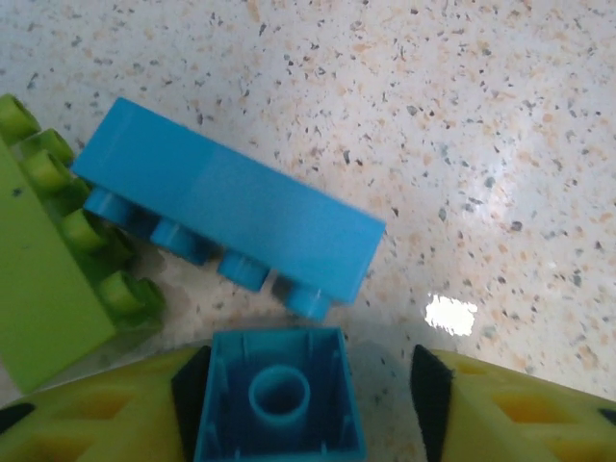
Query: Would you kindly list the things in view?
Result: There is a long blue brick, a smaller blue brick, a green brick and a yellow gripper with black tips, over a pale speckled surface.
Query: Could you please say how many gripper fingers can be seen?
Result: Two gripper fingers can be seen.
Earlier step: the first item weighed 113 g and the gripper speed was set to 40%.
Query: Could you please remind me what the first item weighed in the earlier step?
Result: 113 g
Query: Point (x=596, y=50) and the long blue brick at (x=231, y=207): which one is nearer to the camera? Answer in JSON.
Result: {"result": "long blue brick at (x=231, y=207)"}
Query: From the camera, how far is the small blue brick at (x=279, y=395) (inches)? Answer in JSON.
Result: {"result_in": 3.6}
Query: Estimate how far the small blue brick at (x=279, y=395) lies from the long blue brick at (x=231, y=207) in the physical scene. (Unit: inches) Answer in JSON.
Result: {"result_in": 1.9}
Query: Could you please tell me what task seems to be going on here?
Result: The gripper seems to be picking up or placing toy building bricks.
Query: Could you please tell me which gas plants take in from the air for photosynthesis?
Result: Carbon dioxide
